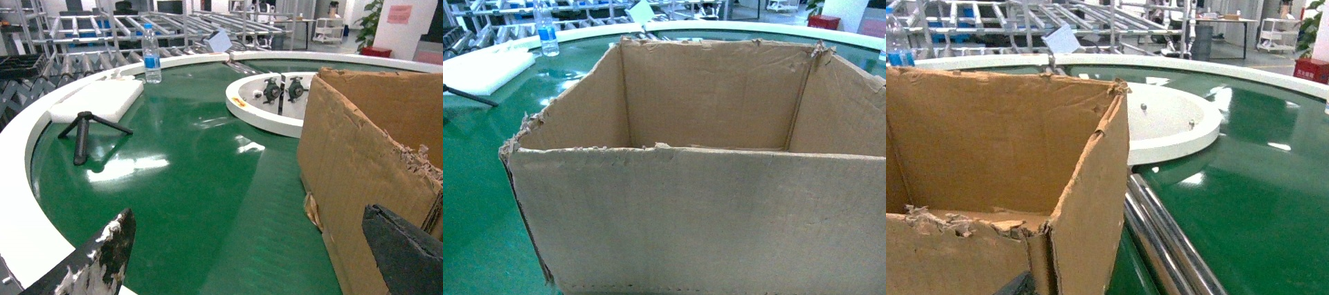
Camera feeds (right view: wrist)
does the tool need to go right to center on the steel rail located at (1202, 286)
yes
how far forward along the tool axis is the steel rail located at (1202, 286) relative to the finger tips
0.246 m
